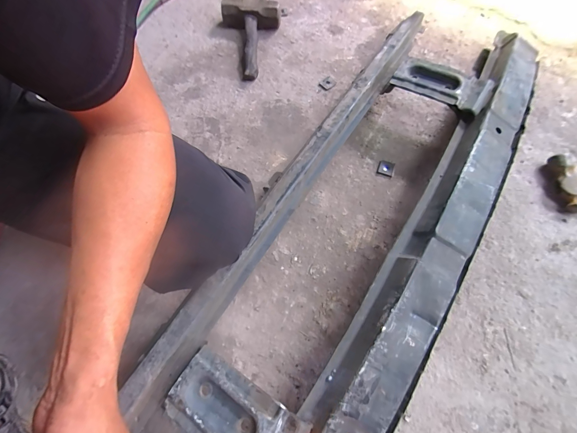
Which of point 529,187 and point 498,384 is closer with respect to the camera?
point 498,384

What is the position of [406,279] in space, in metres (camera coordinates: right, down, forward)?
(0.174, 0.092, 0.412)

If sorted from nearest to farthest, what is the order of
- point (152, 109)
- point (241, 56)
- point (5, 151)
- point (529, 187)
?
point (152, 109) < point (5, 151) < point (529, 187) < point (241, 56)

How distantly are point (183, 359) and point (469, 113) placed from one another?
2.208ft

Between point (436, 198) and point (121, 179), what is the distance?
0.46 m

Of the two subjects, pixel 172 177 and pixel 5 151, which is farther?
pixel 5 151

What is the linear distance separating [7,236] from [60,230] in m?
0.39

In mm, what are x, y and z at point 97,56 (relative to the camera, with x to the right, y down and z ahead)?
(-137, -114, 200)

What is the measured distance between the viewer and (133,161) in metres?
0.25

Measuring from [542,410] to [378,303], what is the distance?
12.68 inches

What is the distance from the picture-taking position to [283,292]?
530 mm

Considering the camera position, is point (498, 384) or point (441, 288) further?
point (498, 384)

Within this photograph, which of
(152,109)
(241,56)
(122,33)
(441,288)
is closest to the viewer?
(122,33)

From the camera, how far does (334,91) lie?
27.53 inches

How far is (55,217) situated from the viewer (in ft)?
1.07

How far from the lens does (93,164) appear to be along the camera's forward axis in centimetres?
24.8

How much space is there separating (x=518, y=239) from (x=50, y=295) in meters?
0.93

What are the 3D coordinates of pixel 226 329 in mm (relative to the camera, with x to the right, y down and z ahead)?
(-111, 204, 503)

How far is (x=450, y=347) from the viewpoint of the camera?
0.48 metres

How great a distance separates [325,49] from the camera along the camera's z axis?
760 mm

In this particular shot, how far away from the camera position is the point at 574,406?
44.2 cm

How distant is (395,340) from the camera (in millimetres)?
385

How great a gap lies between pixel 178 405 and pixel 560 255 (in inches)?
27.99
